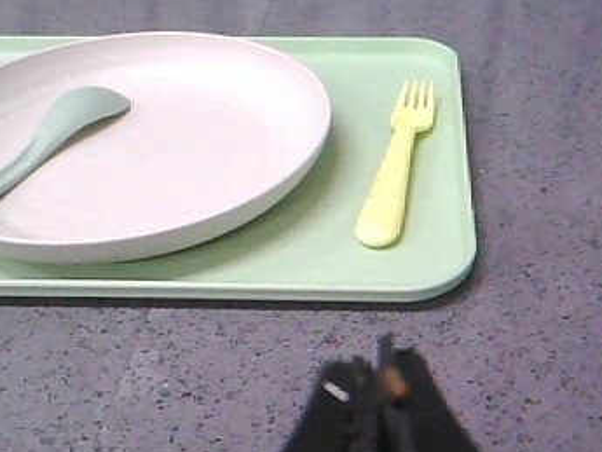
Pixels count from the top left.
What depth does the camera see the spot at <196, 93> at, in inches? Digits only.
21.7
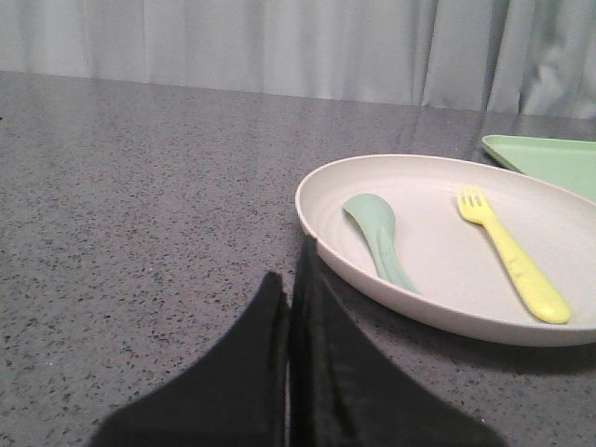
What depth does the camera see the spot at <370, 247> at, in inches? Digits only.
11.8
